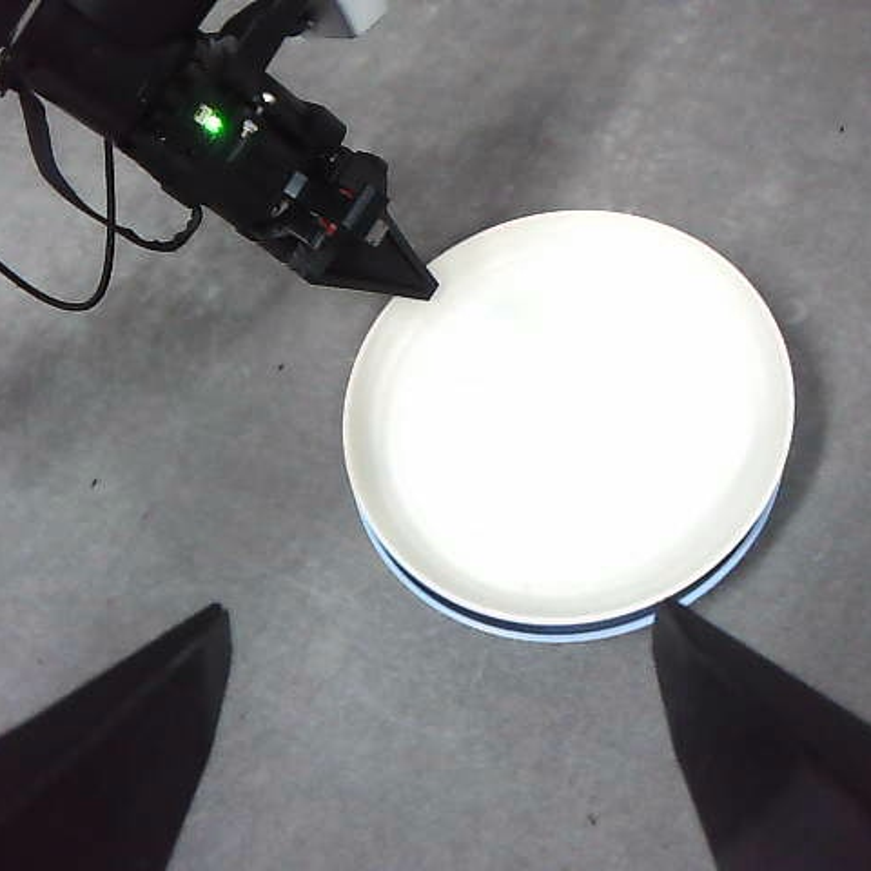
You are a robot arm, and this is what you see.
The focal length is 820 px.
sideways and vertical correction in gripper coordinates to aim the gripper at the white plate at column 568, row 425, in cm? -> Go 6.2 centimetres right and 6.8 centimetres down.
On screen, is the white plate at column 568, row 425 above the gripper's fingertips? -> Yes.
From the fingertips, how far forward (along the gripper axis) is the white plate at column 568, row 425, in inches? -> Around 10.5 inches forward.
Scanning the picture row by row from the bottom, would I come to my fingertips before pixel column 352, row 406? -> Yes.
